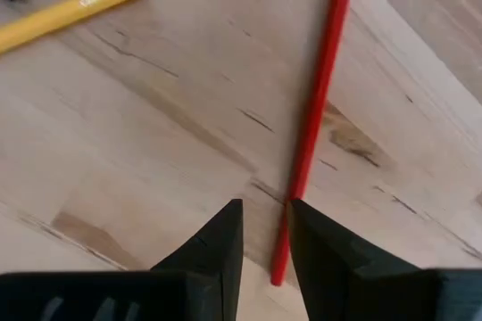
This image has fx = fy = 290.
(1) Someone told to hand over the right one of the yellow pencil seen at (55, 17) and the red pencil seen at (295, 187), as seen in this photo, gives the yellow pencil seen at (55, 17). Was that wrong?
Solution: yes
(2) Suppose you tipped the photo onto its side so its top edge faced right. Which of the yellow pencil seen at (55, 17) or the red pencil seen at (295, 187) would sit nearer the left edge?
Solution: the red pencil
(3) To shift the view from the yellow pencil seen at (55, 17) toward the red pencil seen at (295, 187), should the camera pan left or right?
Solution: right
